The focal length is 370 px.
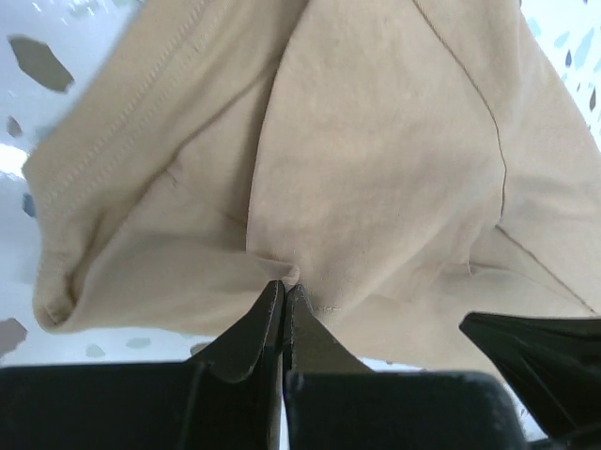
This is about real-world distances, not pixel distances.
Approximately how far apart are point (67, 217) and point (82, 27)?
73mm

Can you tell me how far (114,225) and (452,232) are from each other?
204 millimetres

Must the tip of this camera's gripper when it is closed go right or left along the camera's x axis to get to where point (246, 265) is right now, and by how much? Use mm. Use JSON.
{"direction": "left", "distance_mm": 24}

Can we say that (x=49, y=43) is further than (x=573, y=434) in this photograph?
No

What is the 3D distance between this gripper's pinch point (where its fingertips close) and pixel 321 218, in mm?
58

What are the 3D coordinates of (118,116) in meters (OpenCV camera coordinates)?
(-0.077, -0.046, 0.149)

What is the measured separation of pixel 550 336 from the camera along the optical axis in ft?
0.652

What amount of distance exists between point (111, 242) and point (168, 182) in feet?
0.122

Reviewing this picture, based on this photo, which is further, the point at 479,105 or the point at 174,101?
the point at 479,105

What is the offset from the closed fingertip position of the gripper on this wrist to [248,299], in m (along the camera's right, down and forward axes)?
(-0.024, 0.015, 0.056)

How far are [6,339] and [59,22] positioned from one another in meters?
0.136

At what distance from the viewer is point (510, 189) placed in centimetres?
26.3

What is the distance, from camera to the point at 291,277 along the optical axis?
18.5 centimetres

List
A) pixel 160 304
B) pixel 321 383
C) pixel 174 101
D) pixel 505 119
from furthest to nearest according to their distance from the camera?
pixel 505 119, pixel 160 304, pixel 174 101, pixel 321 383

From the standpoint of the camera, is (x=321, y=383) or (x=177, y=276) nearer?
(x=321, y=383)

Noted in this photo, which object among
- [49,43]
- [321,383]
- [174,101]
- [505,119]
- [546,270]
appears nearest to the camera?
[321,383]

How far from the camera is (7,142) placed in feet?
0.447

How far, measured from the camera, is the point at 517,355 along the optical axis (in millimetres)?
215

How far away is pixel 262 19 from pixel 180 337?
0.545ft

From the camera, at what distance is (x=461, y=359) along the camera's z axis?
33.4 centimetres

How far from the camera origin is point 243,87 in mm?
166

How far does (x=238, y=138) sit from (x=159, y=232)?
0.058 meters

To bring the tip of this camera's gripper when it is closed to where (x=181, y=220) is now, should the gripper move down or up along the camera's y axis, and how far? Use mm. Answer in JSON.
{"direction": "up", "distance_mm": 28}

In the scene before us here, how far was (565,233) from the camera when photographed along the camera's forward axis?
1.098 ft

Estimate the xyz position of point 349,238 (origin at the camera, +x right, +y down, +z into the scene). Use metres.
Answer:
(0.024, 0.006, 0.205)

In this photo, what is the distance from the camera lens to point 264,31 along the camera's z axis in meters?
0.160

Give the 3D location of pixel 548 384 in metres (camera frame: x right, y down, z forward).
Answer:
(0.136, 0.088, 0.203)
